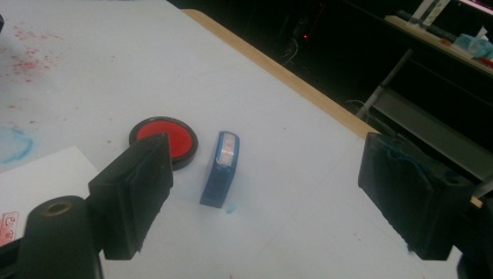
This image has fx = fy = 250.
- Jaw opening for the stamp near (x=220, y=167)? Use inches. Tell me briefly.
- A grasp on the stamp near (x=220, y=167) requires a jaw opening of about 0.7 inches.
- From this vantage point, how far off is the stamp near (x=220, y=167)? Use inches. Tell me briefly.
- From the viewpoint of this photo, the stamp near (x=220, y=167) is 8.1 inches away.
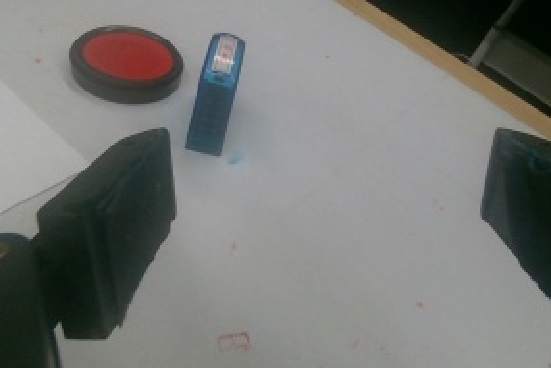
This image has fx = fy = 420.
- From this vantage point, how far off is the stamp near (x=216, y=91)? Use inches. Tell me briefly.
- From the viewpoint of this photo, the stamp near (x=216, y=91) is 8.6 inches away.
